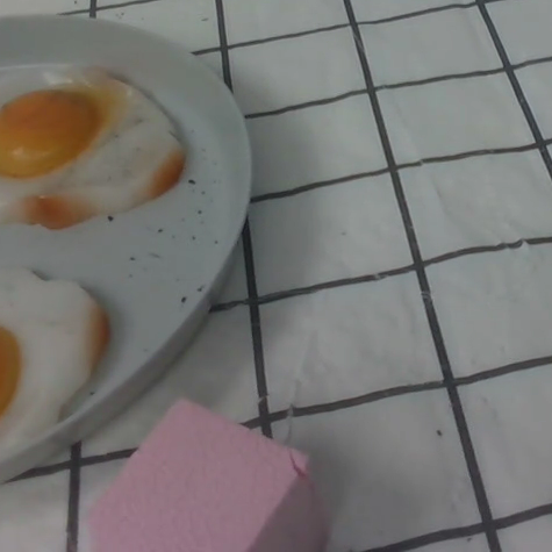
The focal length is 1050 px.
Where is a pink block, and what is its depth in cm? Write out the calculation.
Position in the image: (205, 488)
Edges: (117, 475), (313, 475)
Size in pixels = 313 − 117 = 196 px
Real size ≈ 4.1 cm
Depth = focal length × real size ÷ size in pixels = 1050 × 4.1 ÷ 196 = 22.0 cm
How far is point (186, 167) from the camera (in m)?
0.34
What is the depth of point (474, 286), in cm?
29.2
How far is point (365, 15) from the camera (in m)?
0.39
